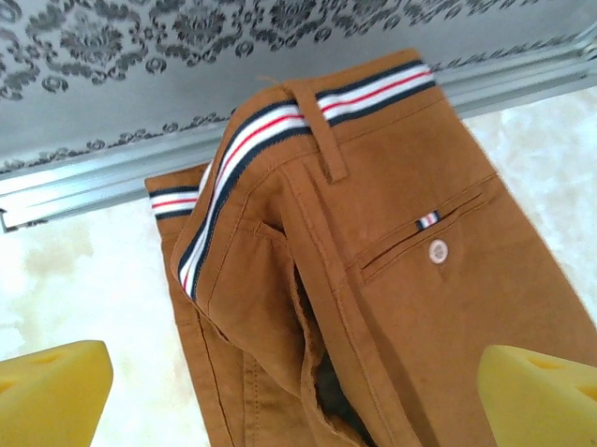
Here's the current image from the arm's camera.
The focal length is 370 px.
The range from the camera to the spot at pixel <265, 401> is 22.1 cm.
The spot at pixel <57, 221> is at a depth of 23.6 cm.
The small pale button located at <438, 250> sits 22.9 cm from the camera.
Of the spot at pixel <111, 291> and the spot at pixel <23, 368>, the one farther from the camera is the spot at pixel <111, 291>.
